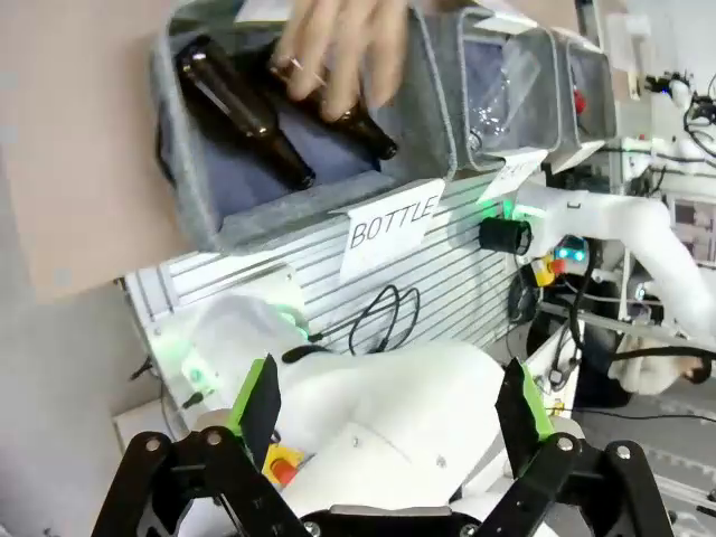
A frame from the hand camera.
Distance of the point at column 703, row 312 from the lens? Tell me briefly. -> Roughly 645 millimeters from the viewpoint.
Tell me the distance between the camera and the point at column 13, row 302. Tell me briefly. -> It's roughly 854 millimeters from the lens.
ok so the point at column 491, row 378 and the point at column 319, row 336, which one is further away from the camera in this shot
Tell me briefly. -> The point at column 319, row 336, I'd say.
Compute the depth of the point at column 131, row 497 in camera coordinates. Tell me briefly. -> Its depth is about 73 millimeters.
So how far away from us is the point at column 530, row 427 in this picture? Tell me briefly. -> 106 millimeters from the camera.
